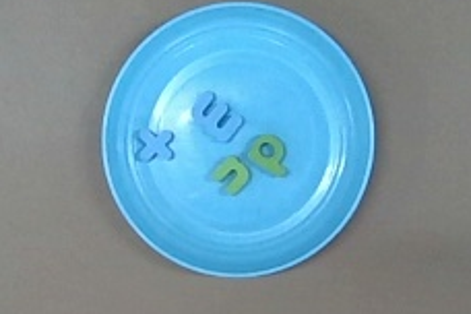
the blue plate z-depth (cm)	61.4
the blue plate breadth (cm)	20.0
